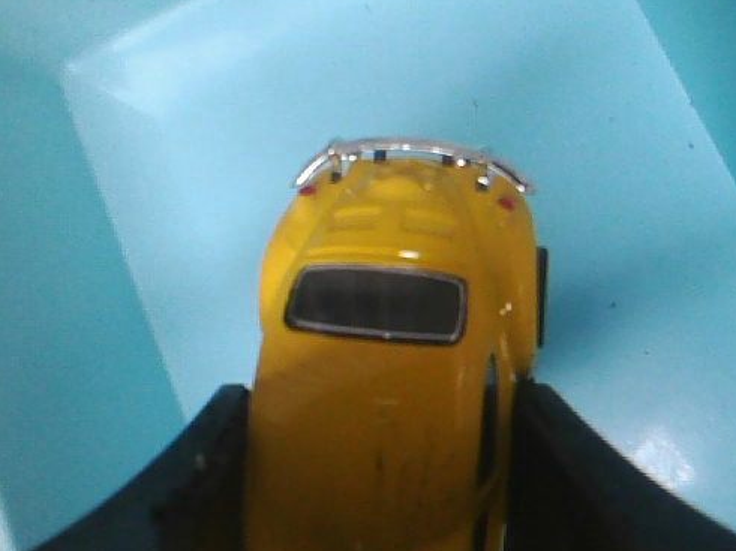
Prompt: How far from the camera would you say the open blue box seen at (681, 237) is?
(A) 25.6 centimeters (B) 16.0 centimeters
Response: (A) 25.6 centimeters

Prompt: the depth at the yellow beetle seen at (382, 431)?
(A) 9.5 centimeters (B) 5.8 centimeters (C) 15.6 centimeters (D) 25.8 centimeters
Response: (A) 9.5 centimeters

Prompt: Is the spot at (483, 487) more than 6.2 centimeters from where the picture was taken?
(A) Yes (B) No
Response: (A) Yes

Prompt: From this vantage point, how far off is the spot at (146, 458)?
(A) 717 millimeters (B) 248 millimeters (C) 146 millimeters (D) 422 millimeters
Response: (B) 248 millimeters

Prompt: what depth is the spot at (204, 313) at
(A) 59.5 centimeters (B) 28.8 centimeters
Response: (B) 28.8 centimeters

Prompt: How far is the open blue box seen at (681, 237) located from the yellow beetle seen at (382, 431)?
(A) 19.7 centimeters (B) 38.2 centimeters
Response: (A) 19.7 centimeters

